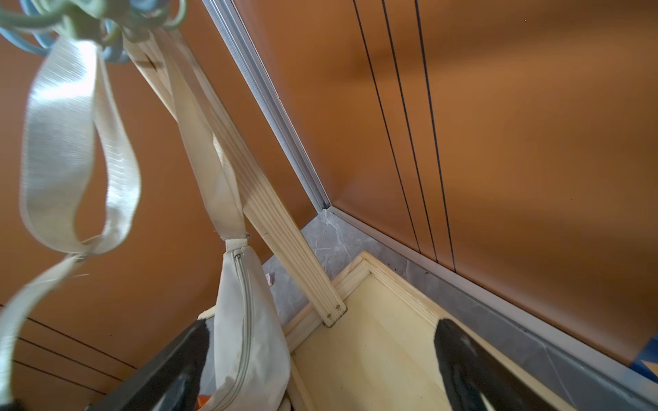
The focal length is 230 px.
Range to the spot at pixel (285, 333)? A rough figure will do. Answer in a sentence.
The spot at pixel (285, 333) is at a depth of 40 cm.
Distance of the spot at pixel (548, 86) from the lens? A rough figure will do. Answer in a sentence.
The range from the camera to the spot at pixel (548, 86) is 18 cm.
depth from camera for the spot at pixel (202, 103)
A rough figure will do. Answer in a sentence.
In this image, the depth of the spot at pixel (202, 103) is roughly 21 cm.
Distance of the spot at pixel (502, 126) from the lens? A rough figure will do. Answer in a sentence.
The spot at pixel (502, 126) is at a depth of 22 cm.
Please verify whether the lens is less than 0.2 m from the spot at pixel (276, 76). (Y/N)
N
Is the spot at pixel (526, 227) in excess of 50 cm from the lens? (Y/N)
N
